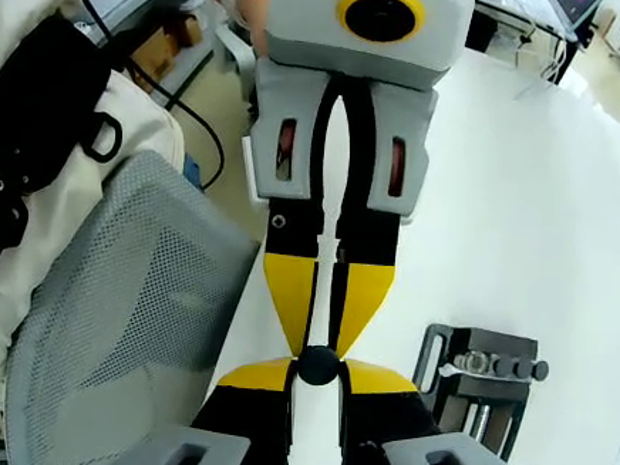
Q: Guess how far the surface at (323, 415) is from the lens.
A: It's about 245 millimetres away.
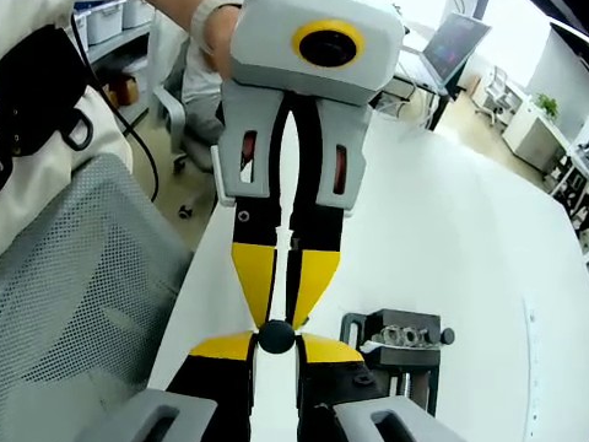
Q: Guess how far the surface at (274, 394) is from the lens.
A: It's about 218 millimetres away.
